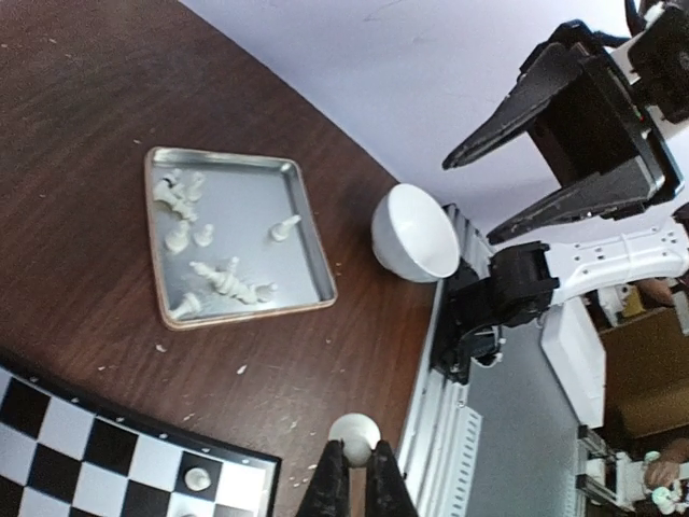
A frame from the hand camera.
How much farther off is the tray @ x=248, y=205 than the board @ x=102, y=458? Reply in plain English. The tray @ x=248, y=205 is farther from the camera than the board @ x=102, y=458 by 17.3 cm.
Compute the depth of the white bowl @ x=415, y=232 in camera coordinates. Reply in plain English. Relative to the camera, the white bowl @ x=415, y=232 sits at a depth of 44.5 cm.
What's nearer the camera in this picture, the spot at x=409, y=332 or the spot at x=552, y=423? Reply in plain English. The spot at x=409, y=332 and the spot at x=552, y=423 differ in depth, and the closer of them is the spot at x=409, y=332.
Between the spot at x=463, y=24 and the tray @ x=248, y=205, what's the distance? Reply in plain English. The vector from the spot at x=463, y=24 to the tray @ x=248, y=205 has a length of 37.0 cm.
